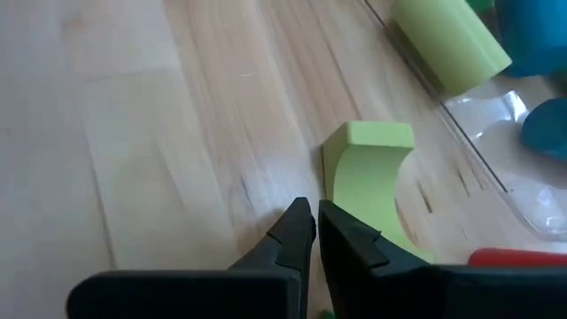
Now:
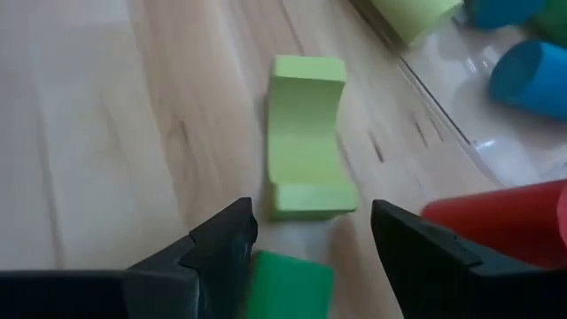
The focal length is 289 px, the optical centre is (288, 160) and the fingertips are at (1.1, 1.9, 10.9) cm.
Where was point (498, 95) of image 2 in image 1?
[531, 145]
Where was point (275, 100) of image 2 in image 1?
[344, 164]
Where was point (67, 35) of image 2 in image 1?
[116, 81]
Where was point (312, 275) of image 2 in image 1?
out of view
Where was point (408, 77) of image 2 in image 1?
[450, 125]
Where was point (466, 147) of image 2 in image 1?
[504, 196]
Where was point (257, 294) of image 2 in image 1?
out of view
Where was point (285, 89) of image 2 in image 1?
[355, 154]
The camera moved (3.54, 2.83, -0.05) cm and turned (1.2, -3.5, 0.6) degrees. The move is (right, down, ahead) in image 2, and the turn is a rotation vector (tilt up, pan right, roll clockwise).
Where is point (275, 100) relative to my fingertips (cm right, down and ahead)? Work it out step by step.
In image 1: (344, 164)
Lens distortion: small
Without the rotation = (344, 164) rotated by (-1.2, 3.5, -0.6) degrees = (363, 169)
Disparity in x = 363 − 275 = 88 px
Pixels from centre = 363 − 288 = 75 px
Depth = (focal length × move right − pixels from centre × move ahead) / disparity = (289 × 3.54 − 75 × (-0.05)) / 88 = (1023.06 − (-3.75)) / 88 = 1026.81 / 88 = 11.7 cm
Right of the camera = (x − centre x) × depth / focal length = (275 − 288) × 11.7 / 289 = -0.5 cm
Down from the camera = (y − centre y) × depth / focal length = (100 − 160) × 11.7 / 289 = -2.4 cm
Offset = (right, down, depth) − fingertips = (-0.5, -2.4, 11.7) − (1.1, 1.9, 10.9) = (-1.6, -4.3, 0.8) cm
Would closing now pinch that exact spot? no
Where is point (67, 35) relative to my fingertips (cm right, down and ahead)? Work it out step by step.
In image 1: (116, 81)
Lens distortion: small
Without the rotation = (116, 81) rotated by (-1.2, 3.5, -0.6) degrees = (139, 92)
Disparity in x = 139 − 67 = 72 px
Pixels from centre = 139 − 288 = -149 px
Depth = (focal length × move right − pixels from centre × move ahead) / disparity = (289 × 3.54 − (-149) × (-0.05)) / 72 = (1023.06 − 7.45) / 72 = 1015.61 / 72 = 14.1 cm
Right of the camera ≈ -11.0 cm
Down from the camera ≈ -6.2 cm
Offset = (right, down, depth) − fingertips = (-11.0, -6.2, 14.1) − (1.1, 1.9, 10.9) = (-12.1, -8.1, 3.2) cm
Would closing now pinch that exact spot? no
